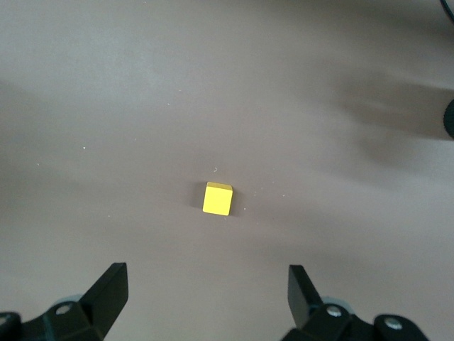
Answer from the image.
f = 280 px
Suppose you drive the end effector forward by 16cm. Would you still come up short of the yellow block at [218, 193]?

Yes

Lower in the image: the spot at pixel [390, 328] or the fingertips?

The spot at pixel [390, 328]

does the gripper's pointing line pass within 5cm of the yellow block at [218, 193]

Yes

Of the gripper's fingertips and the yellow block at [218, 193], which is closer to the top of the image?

The yellow block at [218, 193]

